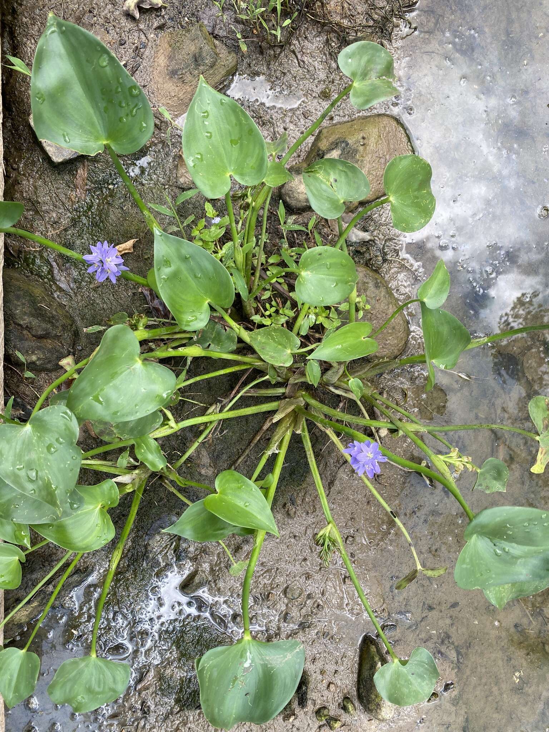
Query: Which has the larger distance to the camera, the green stem at <338, 536> or the spot at pixel <426, 74>?
Result: The spot at pixel <426, 74>.
Query: Is the small purple flower with yellow center at <365, 458> less than 760mm from the camera? True or false?
Result: True.
Query: What's the depth to the purple flower at <104, 262>?
Result: Approx. 401mm.
